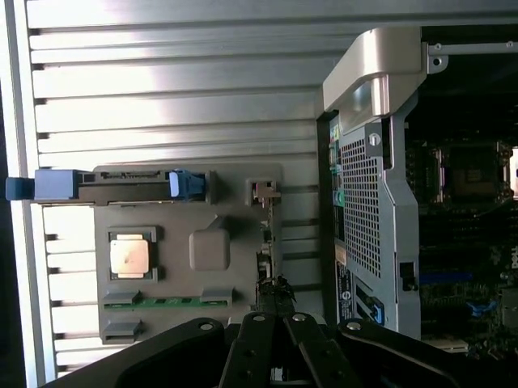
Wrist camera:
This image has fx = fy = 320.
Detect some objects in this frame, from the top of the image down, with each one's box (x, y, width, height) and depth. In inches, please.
1. gray foam tray: [94, 163, 188, 177], 14.6 in
2. CPU processor chip: [110, 234, 40, 45], 14.0 in
3. green RAM module: [104, 297, 123, 13], 14.1 in

